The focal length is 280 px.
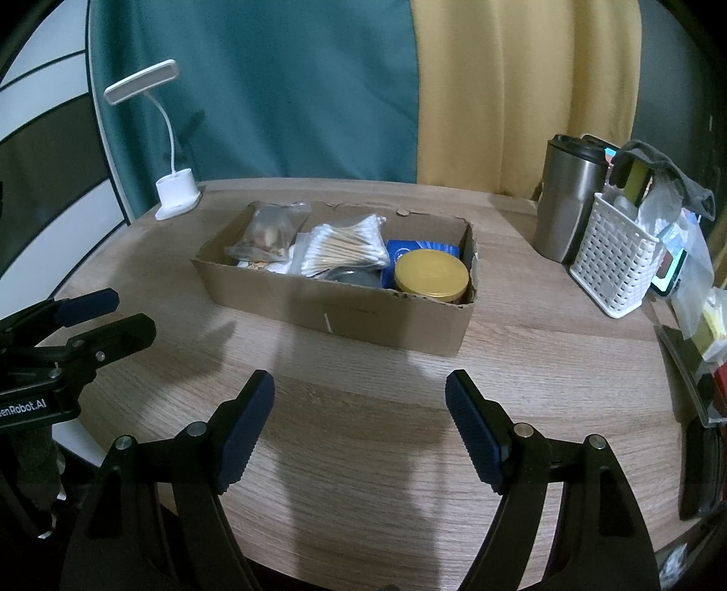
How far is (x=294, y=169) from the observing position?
21.66 inches

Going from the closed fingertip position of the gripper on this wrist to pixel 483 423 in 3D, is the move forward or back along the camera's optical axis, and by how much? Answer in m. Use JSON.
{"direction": "back", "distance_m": 0.055}

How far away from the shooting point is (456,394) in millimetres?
97

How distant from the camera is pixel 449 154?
448mm

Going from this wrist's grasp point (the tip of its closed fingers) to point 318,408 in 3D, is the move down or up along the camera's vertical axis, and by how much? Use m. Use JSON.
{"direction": "down", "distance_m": 0.047}

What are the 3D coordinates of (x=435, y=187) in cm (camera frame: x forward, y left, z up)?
(49.9, -14.6, 21.1)

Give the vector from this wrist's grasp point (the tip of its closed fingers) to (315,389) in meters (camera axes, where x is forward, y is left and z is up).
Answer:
(0.083, 0.036, -0.036)

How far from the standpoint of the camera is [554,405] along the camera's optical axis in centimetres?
18.0

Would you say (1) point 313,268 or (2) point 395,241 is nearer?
(1) point 313,268

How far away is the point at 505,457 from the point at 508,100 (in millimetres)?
503

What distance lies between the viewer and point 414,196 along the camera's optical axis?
46.8 centimetres

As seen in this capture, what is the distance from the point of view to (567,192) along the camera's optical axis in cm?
25.0

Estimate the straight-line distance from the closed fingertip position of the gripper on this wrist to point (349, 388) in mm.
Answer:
90

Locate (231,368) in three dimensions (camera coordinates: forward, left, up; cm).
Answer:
(22.7, 11.5, -6.4)

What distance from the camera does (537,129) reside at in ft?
1.216

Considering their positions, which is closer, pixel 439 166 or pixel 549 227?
pixel 549 227

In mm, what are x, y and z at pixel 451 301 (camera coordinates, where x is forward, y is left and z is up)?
(190, -65, -3)

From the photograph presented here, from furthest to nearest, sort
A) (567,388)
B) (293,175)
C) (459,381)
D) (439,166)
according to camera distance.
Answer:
(293,175), (439,166), (567,388), (459,381)

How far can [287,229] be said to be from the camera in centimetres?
27.9

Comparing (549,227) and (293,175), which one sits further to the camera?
(293,175)

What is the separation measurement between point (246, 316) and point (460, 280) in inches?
8.16

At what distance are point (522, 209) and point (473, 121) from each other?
181 mm

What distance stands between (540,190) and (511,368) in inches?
17.12

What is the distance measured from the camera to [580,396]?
17.9cm

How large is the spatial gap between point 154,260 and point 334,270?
0.335m

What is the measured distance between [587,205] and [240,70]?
0.622 metres

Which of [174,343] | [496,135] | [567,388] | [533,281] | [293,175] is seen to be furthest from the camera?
[293,175]
